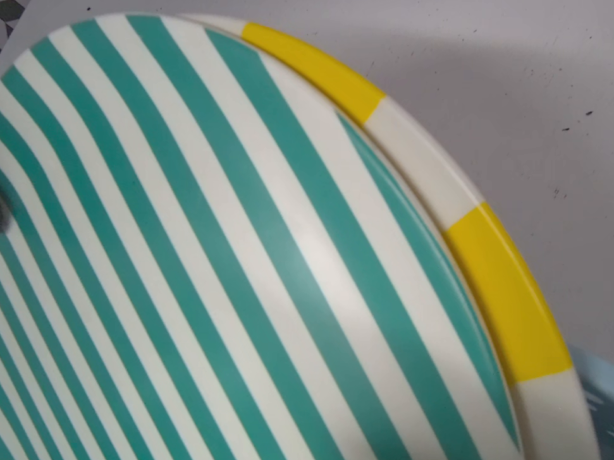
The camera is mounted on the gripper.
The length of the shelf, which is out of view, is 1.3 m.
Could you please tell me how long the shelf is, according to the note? 1.3 m.
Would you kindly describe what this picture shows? It is a close-up view of a green and white striped plate stacked on a yellow and white plate, resting on a grey surface.
From the camera, how far is the spot at [408, 416]? [cm] Roughly is fine. Number only. 9
Find the depth of the green plate @ [227, 323]. [cm] Roughly is fine. Number only. 12
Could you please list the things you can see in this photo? There are two round plates, one striped green and white and one with yellow and white on its rim, on a grey surface.
Quick sanity check: the yellow-striped plate @ [506, 289] more than 6 cm out from the camera? yes
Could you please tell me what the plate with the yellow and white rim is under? The green-striped plate.
